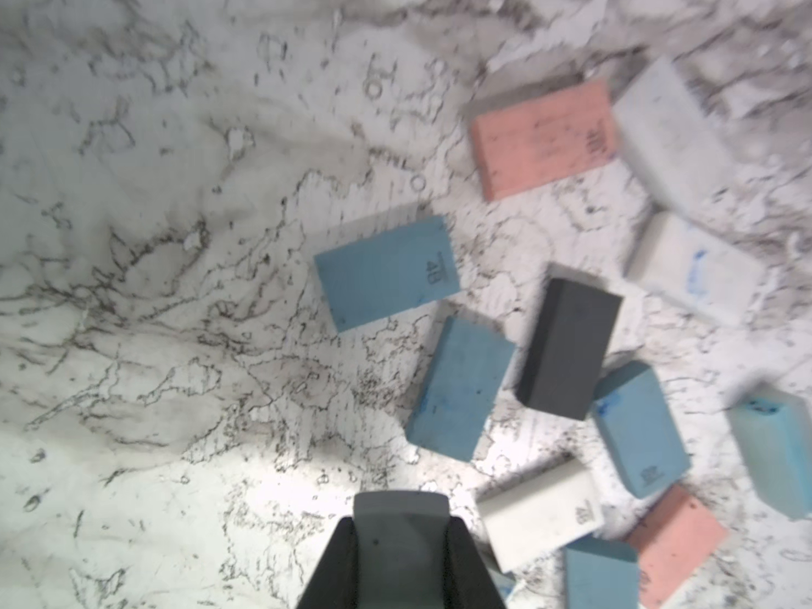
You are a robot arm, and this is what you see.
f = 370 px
**What's the minimum gripper opening that fits around the blue eraser @ (394, 271)? Use cm. Tell me briefly.**
2.4 centimeters

**Give the true size of the blue eraser @ (394, 271) along its longest axis. Use cm. Tell me briefly.**
4.2 centimeters or so.

**Would a 6 centimeters slot accommodate the white eraser @ (548, 510) widthwise? True or false?**
true

**What depth does the camera see the white eraser @ (548, 510) at? Use cm. Tell me briefly.**
13.5 centimeters or so.

**For a 1.2 centimeters opening, is the black eraser @ (577, 316) narrow enough? True or false?**
false

